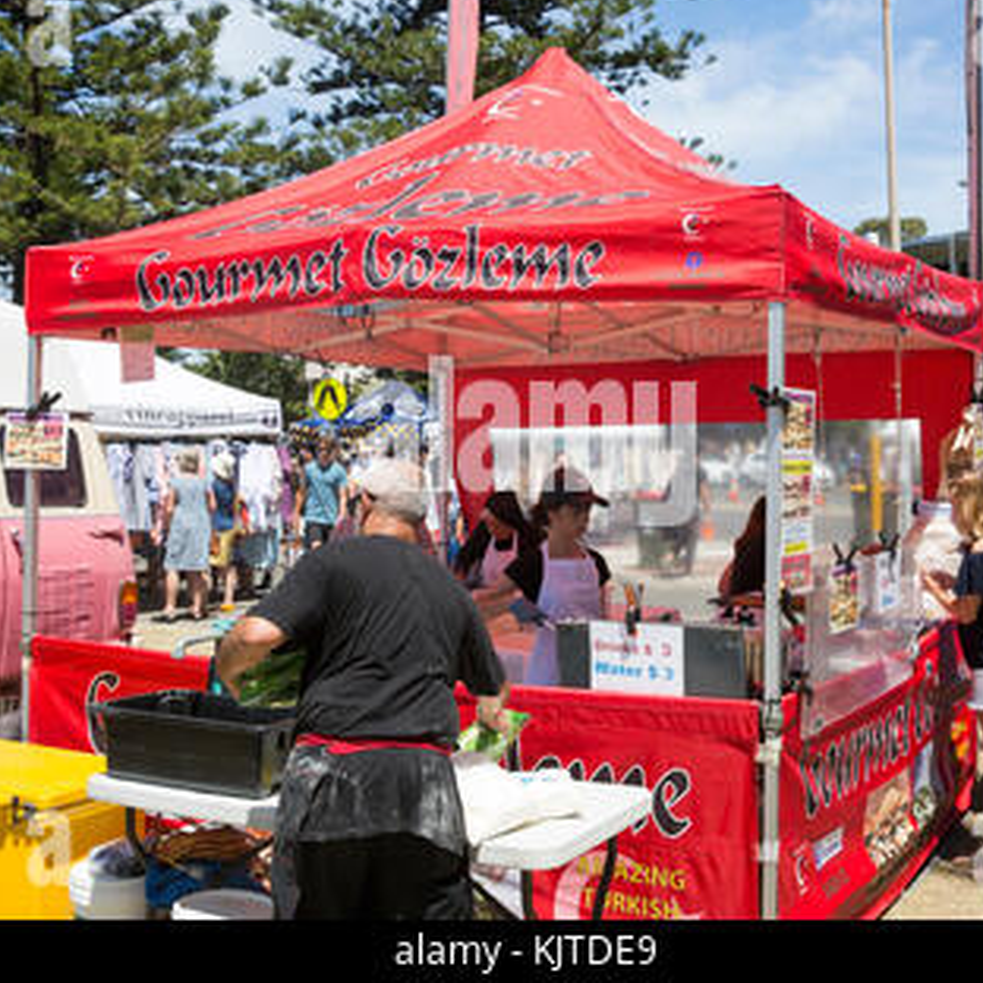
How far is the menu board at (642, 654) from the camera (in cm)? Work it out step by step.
Endpoints: (589, 658), (684, 658)
Physical span ≈ 33.6 cm
Span in the image = 684 - 589 = 95 px
Focal length ≈ 1170 px
Depth = focal length × physical span / span in the image = 1170 × 33.6 / 95 = 413.8 cm
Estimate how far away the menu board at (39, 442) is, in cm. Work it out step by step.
Endpoints: (1, 441), (68, 441)
Physical span ≈ 29.2 cm
Span in the image = 68 - 1 = 67 px
Depth = focal length × physical span / span in the image = 1170 × 29.2 / 67 = 509.9 cm
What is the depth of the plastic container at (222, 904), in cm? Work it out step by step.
Endpoints: (173, 904), (272, 905)
Physical span ≈ 28.8 cm
Span in the image = √((272 - 173)² + (905 - 904)²) = 99 px
Depth = focal length × physical span / span in the image = 1170 × 28.8 / 99 = 340.4 cm
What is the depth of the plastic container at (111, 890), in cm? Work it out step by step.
Endpoints: (68, 889), (145, 889)
Physical span ≈ 23.8 cm
Span in the image = 145 - 68 = 77 px
Depth = focal length × physical span / span in the image = 1170 × 23.8 / 77 = 361.6 cm
